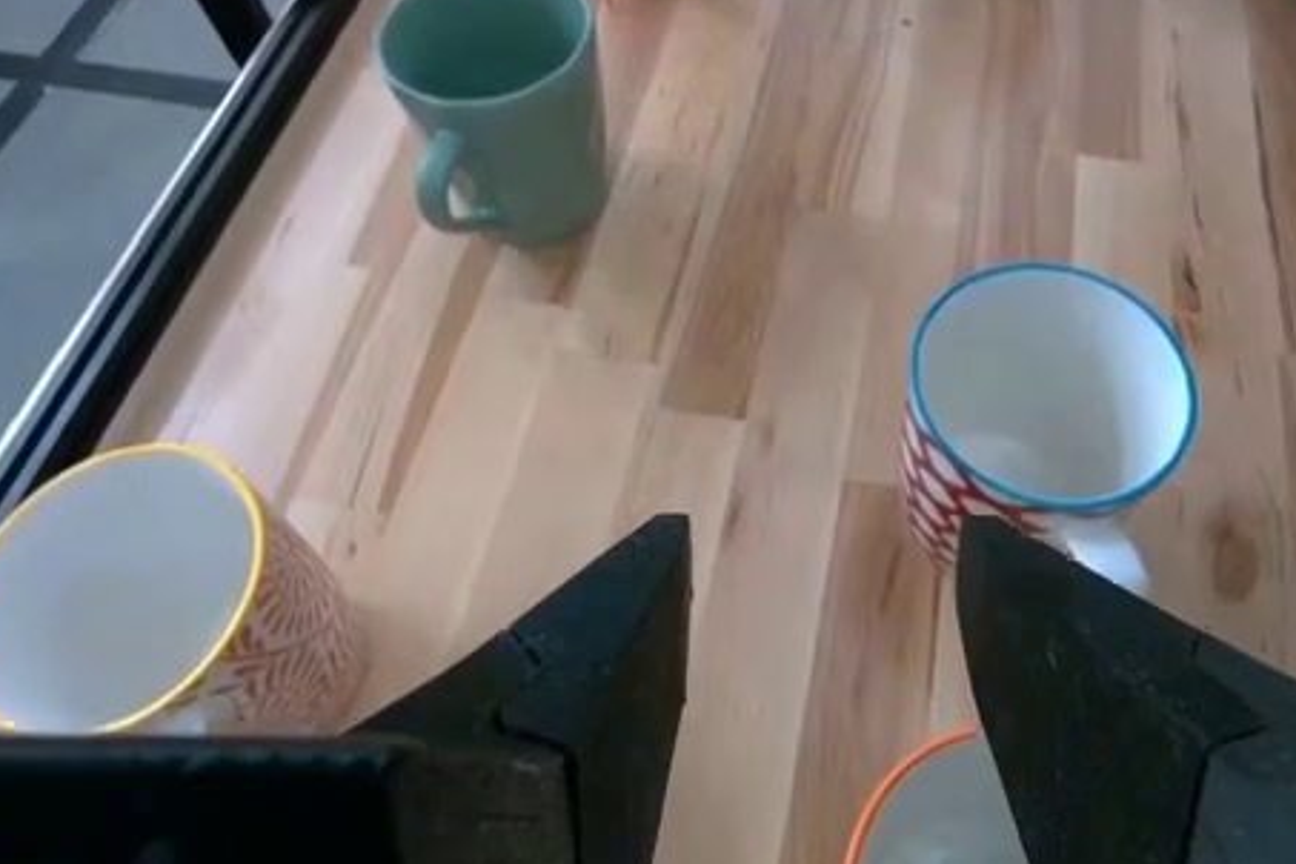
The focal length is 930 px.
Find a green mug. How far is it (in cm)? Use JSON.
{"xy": [490, 58], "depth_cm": 42.7}
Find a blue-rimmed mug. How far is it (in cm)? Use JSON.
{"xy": [1054, 387], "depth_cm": 31.2}
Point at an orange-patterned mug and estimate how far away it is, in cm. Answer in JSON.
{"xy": [153, 619], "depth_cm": 25.6}
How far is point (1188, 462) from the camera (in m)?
0.376
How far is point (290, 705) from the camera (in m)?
0.285
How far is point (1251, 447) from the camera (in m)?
0.378
